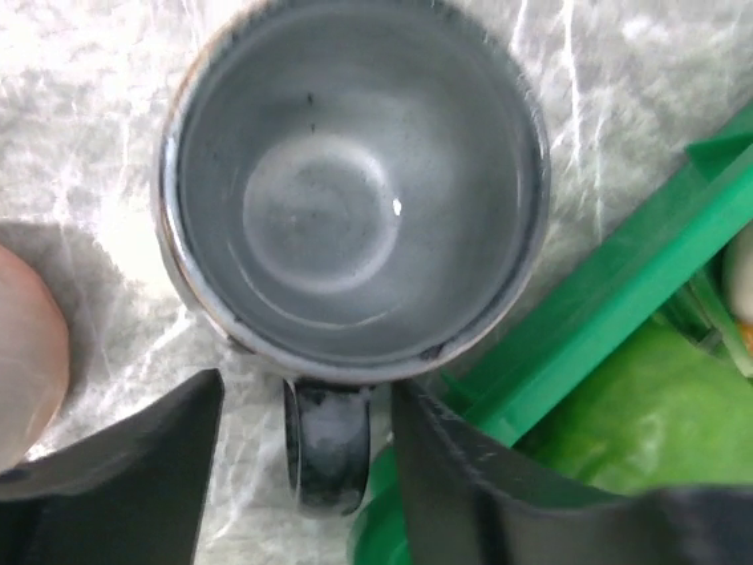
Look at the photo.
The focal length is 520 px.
### Q: lateral offset of the green basket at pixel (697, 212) from the end effector's fingertips.
A. right: 4.3 inches B. left: 4.3 inches
A

### Find the left/right offset of the mug at pixel (352, 180) relative to the tips of the gripper.
Right: 0.5 inches.

### The green basket: still ahead of the fingertips after they advance 2 inches in the direction they face?
A. Yes B. No
B

### gripper pushed 2.6 inches where it points... still short of the mug at pixel (352, 180)?
A. Yes B. No
B

